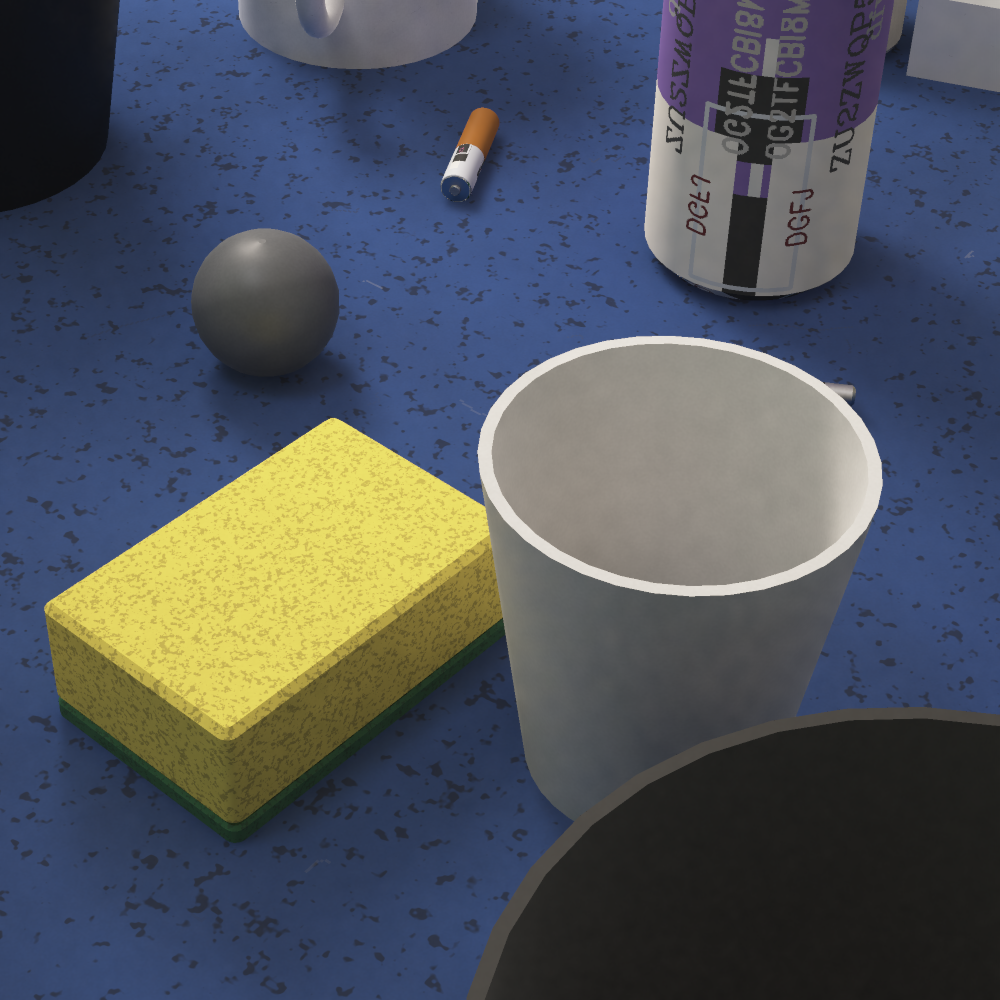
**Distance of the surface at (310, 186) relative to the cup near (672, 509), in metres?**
Close to 0.241 metres.

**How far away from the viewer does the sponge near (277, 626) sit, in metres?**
It's 0.502 metres away.

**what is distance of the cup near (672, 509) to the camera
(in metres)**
The depth is 0.521 metres.

